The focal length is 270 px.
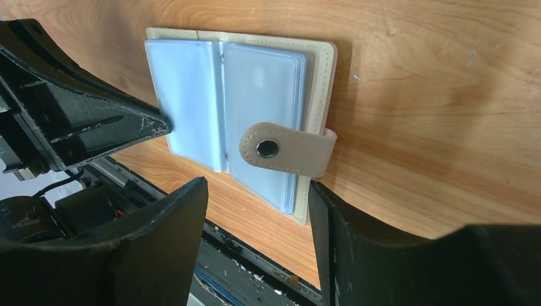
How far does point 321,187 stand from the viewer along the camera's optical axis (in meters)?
0.125

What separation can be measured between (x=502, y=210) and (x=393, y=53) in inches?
3.21

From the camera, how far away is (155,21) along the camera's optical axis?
209 millimetres

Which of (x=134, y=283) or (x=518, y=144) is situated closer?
(x=134, y=283)

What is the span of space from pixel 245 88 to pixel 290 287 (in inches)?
7.13

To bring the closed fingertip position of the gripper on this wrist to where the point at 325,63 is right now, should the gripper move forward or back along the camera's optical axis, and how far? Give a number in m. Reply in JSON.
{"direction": "back", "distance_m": 0.021}

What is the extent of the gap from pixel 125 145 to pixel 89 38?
0.503 feet

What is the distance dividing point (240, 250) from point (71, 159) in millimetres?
167

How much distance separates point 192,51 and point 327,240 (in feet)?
0.477

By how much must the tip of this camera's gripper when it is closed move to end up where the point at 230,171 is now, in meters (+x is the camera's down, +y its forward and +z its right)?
(-0.003, 0.060, -0.022)

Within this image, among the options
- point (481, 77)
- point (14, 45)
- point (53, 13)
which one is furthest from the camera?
point (53, 13)

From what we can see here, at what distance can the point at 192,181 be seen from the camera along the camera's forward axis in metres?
0.135

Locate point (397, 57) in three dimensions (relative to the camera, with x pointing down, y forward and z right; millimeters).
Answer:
(-41, 119, 57)

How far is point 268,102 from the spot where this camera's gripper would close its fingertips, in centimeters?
4.5

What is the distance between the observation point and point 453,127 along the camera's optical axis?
0.380 feet

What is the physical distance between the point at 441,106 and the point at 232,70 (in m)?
0.110

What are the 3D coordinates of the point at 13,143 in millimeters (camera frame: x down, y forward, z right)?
(-5, 178, -167)

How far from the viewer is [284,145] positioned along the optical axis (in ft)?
0.422

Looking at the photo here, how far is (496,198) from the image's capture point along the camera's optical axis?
0.116m

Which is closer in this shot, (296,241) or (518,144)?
(518,144)

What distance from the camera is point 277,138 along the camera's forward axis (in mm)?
127

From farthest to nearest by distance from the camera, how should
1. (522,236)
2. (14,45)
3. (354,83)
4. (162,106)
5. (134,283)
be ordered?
(162,106) → (14,45) → (354,83) → (134,283) → (522,236)

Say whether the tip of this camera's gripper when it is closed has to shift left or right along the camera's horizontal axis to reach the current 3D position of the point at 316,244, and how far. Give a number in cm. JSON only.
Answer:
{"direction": "right", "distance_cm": 2.8}

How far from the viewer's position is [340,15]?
12.7 cm

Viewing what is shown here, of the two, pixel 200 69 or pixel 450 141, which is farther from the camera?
pixel 200 69

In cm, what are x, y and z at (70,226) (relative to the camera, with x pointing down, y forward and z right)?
(9.7, 34.8, -25.3)

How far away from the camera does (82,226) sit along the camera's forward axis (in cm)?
35.7
